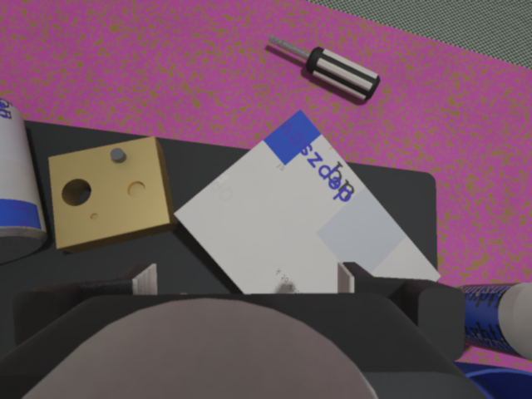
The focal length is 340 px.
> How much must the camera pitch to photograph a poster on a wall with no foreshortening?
74 deg
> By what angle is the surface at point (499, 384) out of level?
82 deg
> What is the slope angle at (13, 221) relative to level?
60 deg
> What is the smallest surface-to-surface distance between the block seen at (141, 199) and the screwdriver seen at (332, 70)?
14 centimetres
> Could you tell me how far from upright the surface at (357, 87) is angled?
22 deg
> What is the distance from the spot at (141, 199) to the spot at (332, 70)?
19 centimetres
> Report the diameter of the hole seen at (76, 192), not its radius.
2 centimetres
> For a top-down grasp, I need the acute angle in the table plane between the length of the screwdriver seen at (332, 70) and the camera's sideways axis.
29 deg
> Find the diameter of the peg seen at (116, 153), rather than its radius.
1 centimetre
